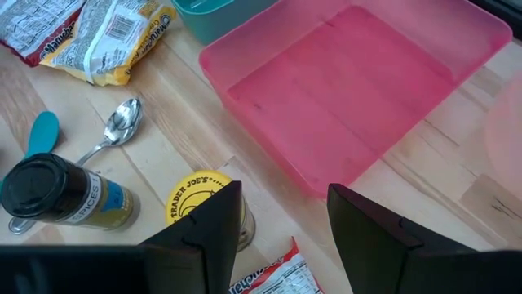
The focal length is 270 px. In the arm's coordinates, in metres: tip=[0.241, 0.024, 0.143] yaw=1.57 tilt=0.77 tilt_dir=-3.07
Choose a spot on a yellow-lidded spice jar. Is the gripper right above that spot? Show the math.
Yellow-lidded spice jar: pixel (196, 188)
Going straight down, the gripper lands at: (284, 233)
Gap right in the picture ≈ -0.055 m
Gap up in the picture ≈ 0.016 m
Picture right, in the arm's axes = (cos(yaw), sin(yaw)) = (cos(1.57), sin(1.57)) = (0.001, 1.000)
Picture up, in the arm's axes = (-sin(yaw), cos(yaw)) = (-1.000, 0.001)
Move = gap right × picture right + gap up × picture up = -0.055 × (0.001, 1.000) + 0.016 × (-1.000, 0.001) = (-0.016, -0.055) m
Goal = tip + move = (0.241, 0.024) + (-0.016, -0.055) = (0.225, -0.031) m
Length of the move = √((-0.016)² + (-0.055)²) = 0.057 m
Lined up (within 0.02 m)? 0.057 ≥ 0.02, so no
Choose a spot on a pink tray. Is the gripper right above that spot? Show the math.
Pink tray: pixel (336, 69)
Going straight down, the gripper lands at: (284, 233)
Gap right in the picture ≈ 0.069 m
Gap up in the picture ≈ 0.191 m
Picture right, in the arm's axes = (cos(yaw), sin(yaw)) = (cos(1.57), sin(1.57)) = (0.001, 1.000)
Picture up, in the arm's axes = (-sin(yaw), cos(yaw)) = (-1.000, 0.001)
Move = gap right × picture right + gap up × picture up = 0.069 × (0.001, 1.000) + 0.191 × (-1.000, 0.001) = (-0.191, 0.069) m
Goal = tip + move = (0.241, 0.024) + (-0.191, 0.069) = (0.050, 0.093) m
Length of the move = √((-0.191)² + 0.069²) = 0.203 m
Lined up (within 0.02 m)? 0.203 ≥ 0.02, so no
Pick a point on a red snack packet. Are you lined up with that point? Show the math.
Red snack packet: pixel (37, 20)
Going straight down, the gripper lands at: (284, 233)
Gap right in the picture ≈ -0.304 m
Gap up in the picture ≈ 0.253 m
Picture right, in the arm's axes = (cos(yaw), sin(yaw)) = (cos(1.57), sin(1.57)) = (0.001, 1.000)
Picture up, in the arm's axes = (-sin(yaw), cos(yaw)) = (-1.000, 0.001)
Move = gap right × picture right + gap up × picture up = -0.304 × (0.001, 1.000) + 0.253 × (-1.000, 0.001) = (-0.253, -0.304) m
Goal = tip + move = (0.241, 0.024) + (-0.253, -0.304) = (-0.012, -0.280) m
Length of the move = √((-0.253)² + (-0.304)²) = 0.396 m
Lined up (within 0.02 m)? 0.396 ≥ 0.02, so no
